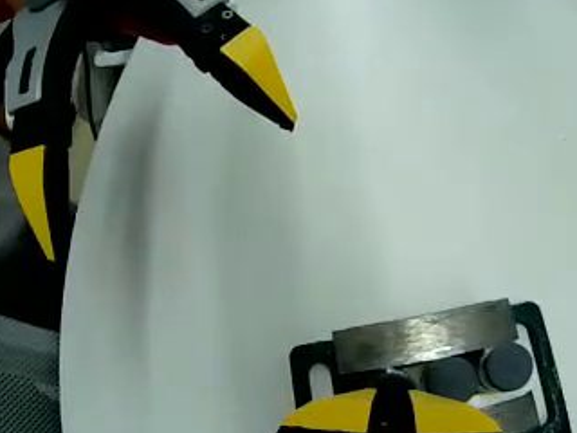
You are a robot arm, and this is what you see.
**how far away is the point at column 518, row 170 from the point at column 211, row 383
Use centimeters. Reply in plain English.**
The Euclidean distance from the point at column 211, row 383 to the point at column 518, row 170 measures 23.2 centimetres.

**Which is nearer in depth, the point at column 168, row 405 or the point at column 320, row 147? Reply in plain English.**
From the camera's viewpoint, the closer of the point at column 168, row 405 and the point at column 320, row 147 is the point at column 168, row 405.

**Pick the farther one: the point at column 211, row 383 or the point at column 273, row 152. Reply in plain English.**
Out of the point at column 211, row 383 and the point at column 273, row 152, the one further from the camera is the point at column 273, row 152.

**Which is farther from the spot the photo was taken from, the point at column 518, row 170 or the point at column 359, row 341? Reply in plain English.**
Between the point at column 518, row 170 and the point at column 359, row 341, the greater distance from the camera belongs to the point at column 518, row 170.

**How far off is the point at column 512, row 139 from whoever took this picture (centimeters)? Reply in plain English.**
The point at column 512, row 139 appears at a camera distance of 22.7 centimetres.

